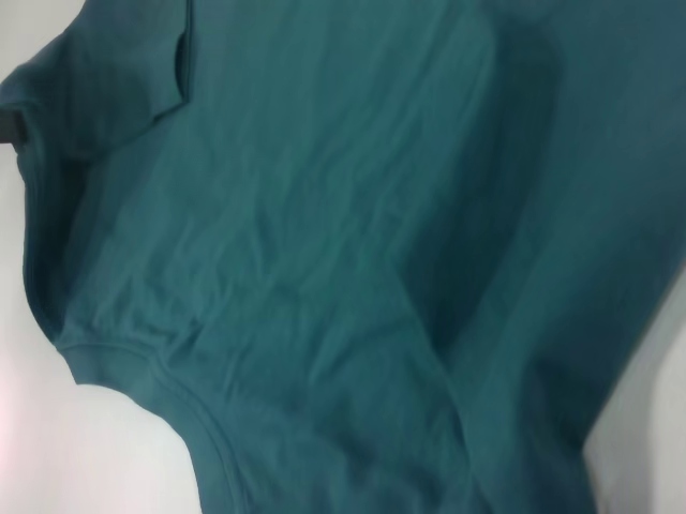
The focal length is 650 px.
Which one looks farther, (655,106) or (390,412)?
(390,412)

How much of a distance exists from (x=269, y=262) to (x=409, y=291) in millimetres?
96

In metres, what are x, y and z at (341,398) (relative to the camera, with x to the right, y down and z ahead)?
(-0.003, 0.057, 0.265)

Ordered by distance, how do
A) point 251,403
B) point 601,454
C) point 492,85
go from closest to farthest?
point 601,454, point 492,85, point 251,403

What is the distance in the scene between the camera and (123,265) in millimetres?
393

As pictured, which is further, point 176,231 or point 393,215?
point 176,231

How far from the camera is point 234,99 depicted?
1.186 feet

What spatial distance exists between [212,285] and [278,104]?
99 millimetres

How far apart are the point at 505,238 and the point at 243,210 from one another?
15.1 centimetres

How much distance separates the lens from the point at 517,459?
210 millimetres

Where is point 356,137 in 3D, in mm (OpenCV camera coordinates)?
(3, -56, 295)

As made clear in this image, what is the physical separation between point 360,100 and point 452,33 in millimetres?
51

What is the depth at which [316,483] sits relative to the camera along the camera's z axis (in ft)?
0.85

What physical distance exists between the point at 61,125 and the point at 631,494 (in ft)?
1.37

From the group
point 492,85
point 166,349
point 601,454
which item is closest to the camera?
point 601,454

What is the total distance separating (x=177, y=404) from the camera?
324 millimetres

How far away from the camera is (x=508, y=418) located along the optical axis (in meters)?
0.21

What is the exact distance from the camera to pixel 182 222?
1.198 ft

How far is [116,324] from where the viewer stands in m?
0.38

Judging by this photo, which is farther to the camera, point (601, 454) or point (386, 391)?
point (386, 391)

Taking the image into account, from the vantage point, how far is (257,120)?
344 millimetres

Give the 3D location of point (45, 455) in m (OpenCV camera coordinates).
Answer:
(-0.190, 0.122, 0.410)

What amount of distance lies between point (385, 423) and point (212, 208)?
0.16 metres
